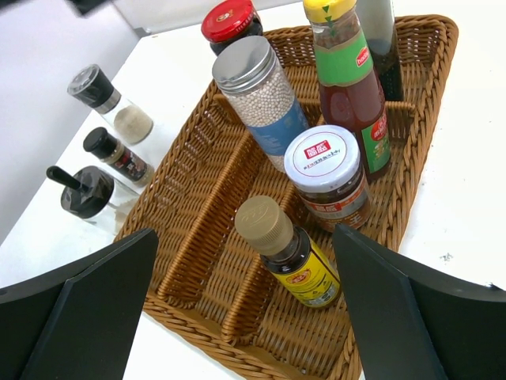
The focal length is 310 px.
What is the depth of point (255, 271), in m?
0.273
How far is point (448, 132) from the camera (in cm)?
32.4
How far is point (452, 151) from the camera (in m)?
0.312
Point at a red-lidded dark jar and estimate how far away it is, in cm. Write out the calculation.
Location: (232, 20)
Edges: (204, 35), (255, 12)
Size in the image = √((255 - 204)² + (35 - 12)²) = 56 px
True size ≈ 6.3 cm
Distance from the camera = focal length · true size / size in the image = 310 · 6.3 / 56 = 34.9 cm
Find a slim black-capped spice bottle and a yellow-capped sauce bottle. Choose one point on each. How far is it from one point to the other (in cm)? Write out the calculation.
Slim black-capped spice bottle: at (100, 144), depth ≈ 41.8 cm
Yellow-capped sauce bottle: at (288, 252), depth ≈ 19.7 cm
Gap in the image plane ≈ 25.2 cm
Depth gap = 41.8 - 19.7 = 22.1 cm
Distance = √(gap in the image plane² + depth gap²) = √(25.2² + 22.1²) = 33.5 cm
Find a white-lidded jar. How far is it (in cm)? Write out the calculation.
Location: (324, 168)
Edges: (296, 187), (363, 170)
Size in the image = √((363 - 296)² + (187 - 170)²) = 69 px
True size ≈ 5.5 cm
Distance from the camera = focal length · true size / size in the image = 310 · 5.5 / 69 = 24.7 cm
